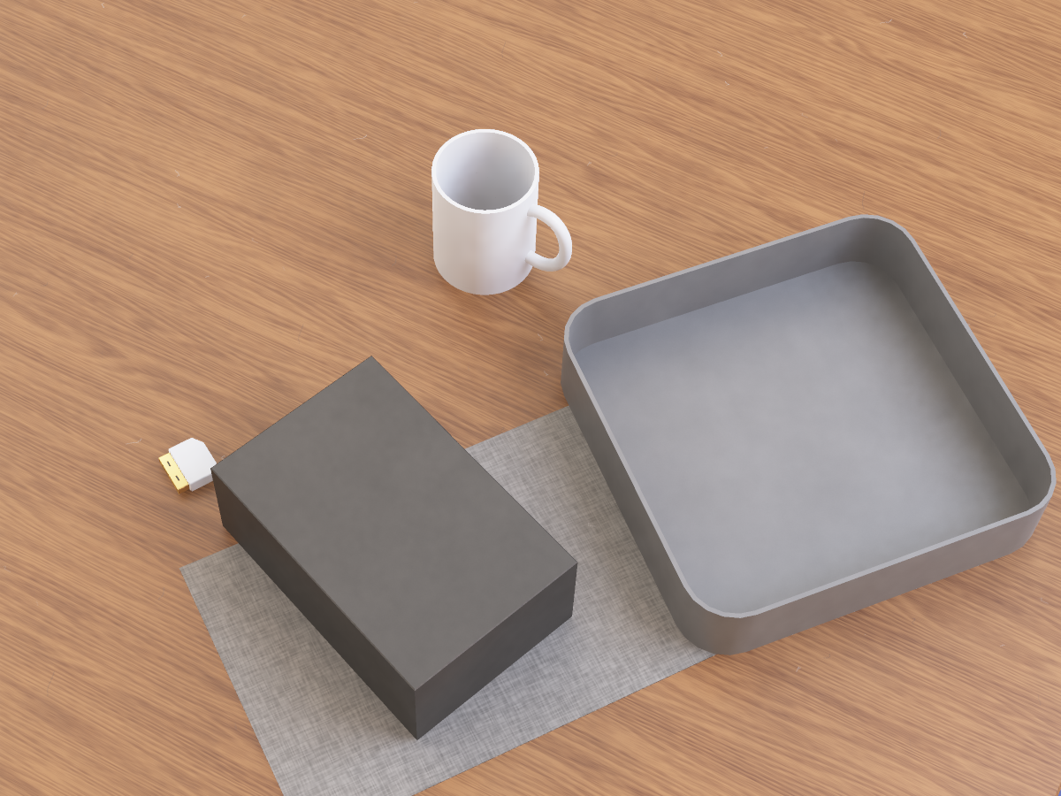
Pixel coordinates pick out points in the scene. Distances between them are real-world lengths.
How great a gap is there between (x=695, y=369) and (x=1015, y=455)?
9.68 inches

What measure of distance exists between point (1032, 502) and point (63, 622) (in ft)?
2.308

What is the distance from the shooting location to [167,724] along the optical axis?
1353 millimetres

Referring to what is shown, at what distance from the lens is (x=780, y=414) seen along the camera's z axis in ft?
4.903

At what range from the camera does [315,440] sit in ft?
4.514

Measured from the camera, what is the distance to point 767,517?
1447 mm

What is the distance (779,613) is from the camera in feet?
4.450

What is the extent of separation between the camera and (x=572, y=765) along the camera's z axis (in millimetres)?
1346

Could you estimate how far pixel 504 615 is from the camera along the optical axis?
1309 millimetres

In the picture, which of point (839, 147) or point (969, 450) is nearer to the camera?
point (969, 450)

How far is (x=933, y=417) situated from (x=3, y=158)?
30.25 inches

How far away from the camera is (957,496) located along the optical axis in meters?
1.461

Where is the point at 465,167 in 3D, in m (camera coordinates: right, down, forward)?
(-0.050, -0.178, 1.533)

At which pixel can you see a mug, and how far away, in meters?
(493, 235), 1.486 meters

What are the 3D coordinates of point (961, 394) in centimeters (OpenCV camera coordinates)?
(32.8, -0.3, 150.9)

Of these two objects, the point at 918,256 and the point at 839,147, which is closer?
the point at 918,256

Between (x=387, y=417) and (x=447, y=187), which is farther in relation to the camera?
(x=447, y=187)

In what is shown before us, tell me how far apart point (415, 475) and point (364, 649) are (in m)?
0.126

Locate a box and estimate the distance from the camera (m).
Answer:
(395, 544), 1.335 m
